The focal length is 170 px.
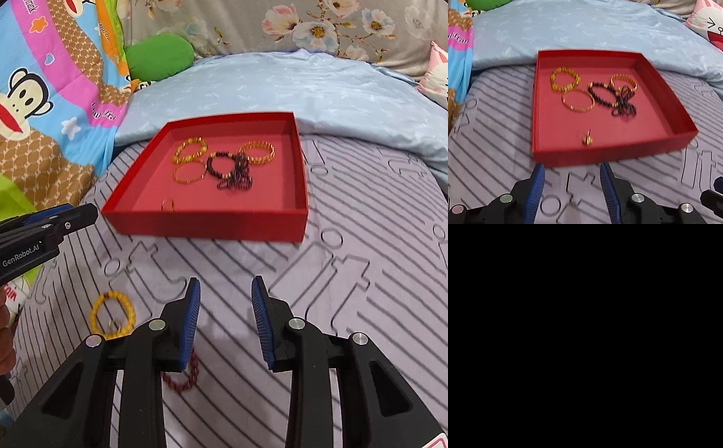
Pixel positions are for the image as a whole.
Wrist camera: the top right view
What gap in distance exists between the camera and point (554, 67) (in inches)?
14.16

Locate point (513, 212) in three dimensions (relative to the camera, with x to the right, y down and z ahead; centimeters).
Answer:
(-3.3, 4.7, 6.4)

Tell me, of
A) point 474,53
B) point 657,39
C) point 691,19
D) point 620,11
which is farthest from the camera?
point 691,19

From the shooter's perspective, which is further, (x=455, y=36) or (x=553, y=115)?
(x=455, y=36)

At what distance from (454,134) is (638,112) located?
0.328 m

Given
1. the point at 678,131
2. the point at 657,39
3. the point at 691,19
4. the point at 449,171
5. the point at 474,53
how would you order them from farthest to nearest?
the point at 691,19
the point at 657,39
the point at 474,53
the point at 678,131
the point at 449,171

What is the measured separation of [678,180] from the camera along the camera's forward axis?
0.214m

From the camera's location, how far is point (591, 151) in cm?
19.0

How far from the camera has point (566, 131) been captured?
0.830 feet

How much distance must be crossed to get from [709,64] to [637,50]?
12.58 inches

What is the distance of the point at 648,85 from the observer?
0.354 m

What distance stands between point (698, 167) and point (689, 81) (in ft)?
0.921

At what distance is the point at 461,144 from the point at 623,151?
23.9 cm

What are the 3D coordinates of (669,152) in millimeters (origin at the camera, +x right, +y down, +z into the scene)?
(139, 63, 247)

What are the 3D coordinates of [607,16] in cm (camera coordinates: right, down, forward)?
(9.5, -39.1, 61.3)

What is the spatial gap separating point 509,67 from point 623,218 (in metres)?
0.381

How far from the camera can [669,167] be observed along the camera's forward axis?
0.750 ft

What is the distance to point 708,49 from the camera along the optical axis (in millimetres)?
657

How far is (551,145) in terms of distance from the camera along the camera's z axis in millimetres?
234

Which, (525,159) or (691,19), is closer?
(525,159)

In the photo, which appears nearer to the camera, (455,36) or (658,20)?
(455,36)

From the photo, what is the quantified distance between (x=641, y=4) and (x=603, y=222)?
114.6 cm

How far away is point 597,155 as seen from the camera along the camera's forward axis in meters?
0.201
